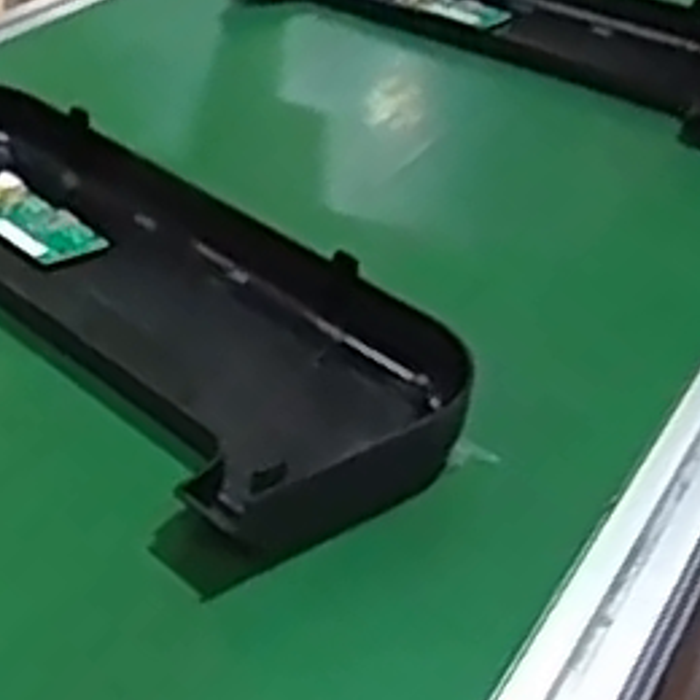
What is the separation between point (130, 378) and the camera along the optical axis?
75.1 centimetres

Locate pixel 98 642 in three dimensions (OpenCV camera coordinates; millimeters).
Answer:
(-107, 124, 637)

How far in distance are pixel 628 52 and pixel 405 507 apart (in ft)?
2.29

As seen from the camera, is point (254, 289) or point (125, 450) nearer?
point (125, 450)

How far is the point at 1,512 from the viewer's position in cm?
68.6

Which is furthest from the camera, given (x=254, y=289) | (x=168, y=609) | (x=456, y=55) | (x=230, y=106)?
(x=456, y=55)

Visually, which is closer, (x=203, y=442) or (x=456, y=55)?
(x=203, y=442)

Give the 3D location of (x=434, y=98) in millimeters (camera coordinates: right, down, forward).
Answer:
(71, -213, 1289)

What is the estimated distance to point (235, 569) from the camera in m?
0.65

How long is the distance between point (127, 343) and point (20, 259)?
104 mm

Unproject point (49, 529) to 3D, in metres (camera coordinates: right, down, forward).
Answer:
(-0.135, 0.081, 0.673)

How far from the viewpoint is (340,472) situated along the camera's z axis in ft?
2.29

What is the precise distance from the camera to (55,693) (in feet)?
2.06

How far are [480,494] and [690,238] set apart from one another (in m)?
0.44

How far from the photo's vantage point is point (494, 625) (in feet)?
2.50

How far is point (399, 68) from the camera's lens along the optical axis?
4.352ft

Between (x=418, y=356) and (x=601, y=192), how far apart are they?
17.54 inches

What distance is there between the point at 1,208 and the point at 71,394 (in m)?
0.20

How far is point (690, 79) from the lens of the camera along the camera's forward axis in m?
1.27

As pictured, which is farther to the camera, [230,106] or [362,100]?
[362,100]

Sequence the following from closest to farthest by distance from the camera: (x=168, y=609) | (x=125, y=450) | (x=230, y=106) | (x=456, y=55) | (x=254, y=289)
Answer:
1. (x=168, y=609)
2. (x=125, y=450)
3. (x=254, y=289)
4. (x=230, y=106)
5. (x=456, y=55)

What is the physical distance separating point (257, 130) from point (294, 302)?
36.8cm

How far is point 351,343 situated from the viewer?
809 mm
